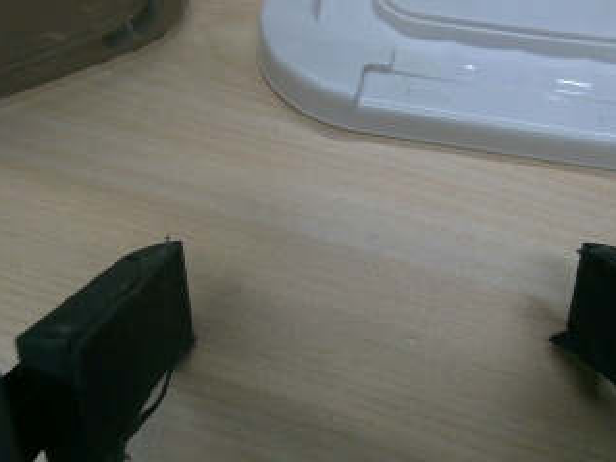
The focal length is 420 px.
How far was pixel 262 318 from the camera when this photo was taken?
101mm

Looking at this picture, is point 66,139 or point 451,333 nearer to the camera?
point 451,333

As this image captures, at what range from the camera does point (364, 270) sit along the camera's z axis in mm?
105

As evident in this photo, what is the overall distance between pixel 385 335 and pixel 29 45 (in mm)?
146

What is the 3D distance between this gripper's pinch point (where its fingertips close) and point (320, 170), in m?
0.029

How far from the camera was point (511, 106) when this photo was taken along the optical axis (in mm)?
113

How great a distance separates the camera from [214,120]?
13.1 centimetres

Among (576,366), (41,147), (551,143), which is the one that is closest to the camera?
(576,366)

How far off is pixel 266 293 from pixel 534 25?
115mm

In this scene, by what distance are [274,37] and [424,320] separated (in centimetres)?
9.3

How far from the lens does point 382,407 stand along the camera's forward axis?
90 mm

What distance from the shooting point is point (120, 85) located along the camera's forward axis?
0.141m

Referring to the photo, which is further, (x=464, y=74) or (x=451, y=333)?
(x=464, y=74)

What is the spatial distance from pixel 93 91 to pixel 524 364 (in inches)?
5.85

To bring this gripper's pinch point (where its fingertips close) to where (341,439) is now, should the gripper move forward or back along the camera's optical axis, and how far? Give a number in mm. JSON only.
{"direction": "back", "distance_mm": 24}

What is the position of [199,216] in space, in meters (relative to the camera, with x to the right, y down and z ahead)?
(-0.029, -0.004, 0.115)

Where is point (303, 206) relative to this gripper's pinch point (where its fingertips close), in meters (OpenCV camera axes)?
(-0.019, -0.013, 0.003)

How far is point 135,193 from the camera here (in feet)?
0.395

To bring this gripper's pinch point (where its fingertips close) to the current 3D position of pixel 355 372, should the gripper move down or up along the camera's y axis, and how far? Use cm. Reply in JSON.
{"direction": "down", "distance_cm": 2.5}

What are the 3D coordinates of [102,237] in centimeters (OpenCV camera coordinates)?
(-5.4, 0.2, 11.5)

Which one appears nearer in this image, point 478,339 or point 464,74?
point 478,339

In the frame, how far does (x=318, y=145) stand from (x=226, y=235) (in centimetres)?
3.8

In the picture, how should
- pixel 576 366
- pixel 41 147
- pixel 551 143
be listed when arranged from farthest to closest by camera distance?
pixel 41 147, pixel 551 143, pixel 576 366

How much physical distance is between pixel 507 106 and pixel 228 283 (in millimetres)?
90

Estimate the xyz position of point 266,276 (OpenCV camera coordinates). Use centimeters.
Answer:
(-1.0, 1.1, 10.6)

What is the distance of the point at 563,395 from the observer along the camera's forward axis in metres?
0.087

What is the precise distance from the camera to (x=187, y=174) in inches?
4.81
